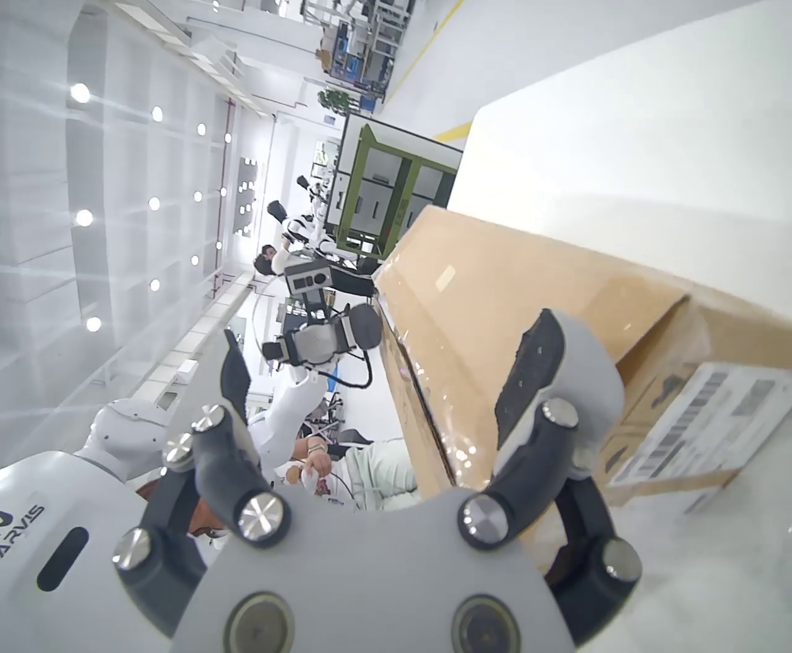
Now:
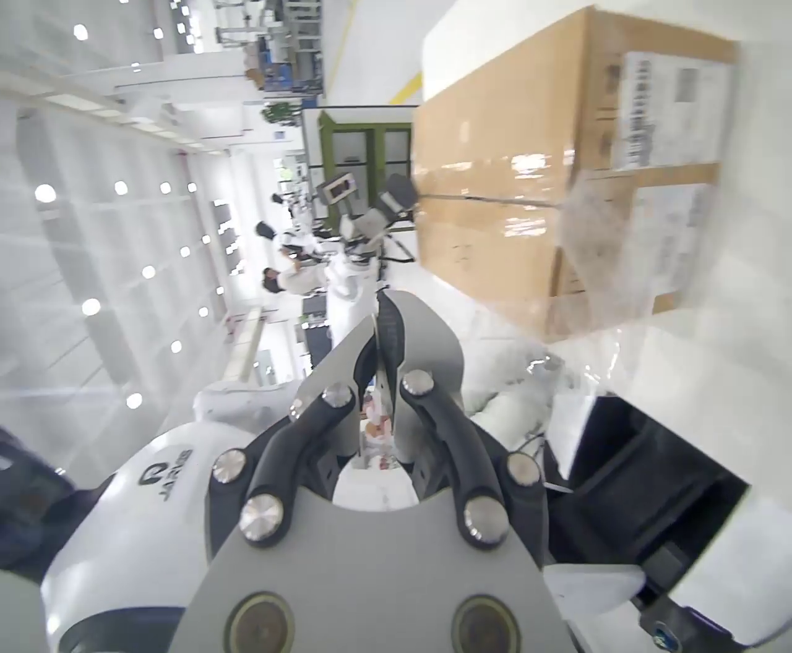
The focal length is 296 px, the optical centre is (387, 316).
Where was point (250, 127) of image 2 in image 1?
[304, 103]
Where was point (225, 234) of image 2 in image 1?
[244, 193]
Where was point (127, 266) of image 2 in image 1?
[136, 190]
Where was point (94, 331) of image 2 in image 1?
[78, 243]
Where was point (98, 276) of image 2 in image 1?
[102, 190]
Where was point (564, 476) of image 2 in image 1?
hidden
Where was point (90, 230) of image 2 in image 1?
[111, 145]
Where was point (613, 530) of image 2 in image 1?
out of view
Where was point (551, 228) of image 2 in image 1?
hidden
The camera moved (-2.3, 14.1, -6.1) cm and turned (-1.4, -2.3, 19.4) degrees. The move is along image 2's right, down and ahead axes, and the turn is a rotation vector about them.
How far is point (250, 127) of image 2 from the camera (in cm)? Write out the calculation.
Same point in image 1: (304, 103)
Lens distortion: too large to triangulate
Depth by eye ≈ 594.6 cm
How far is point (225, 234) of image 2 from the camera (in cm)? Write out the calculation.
Same point in image 1: (244, 193)
Lens distortion: small
Without the rotation = (244, 193) rotated by (1.4, 2.3, -19.4) degrees = (224, 239)
Parallax in y = 239 - 234 = 5 px, too small to triangulate
Depth by eye ≈ 661.6 cm
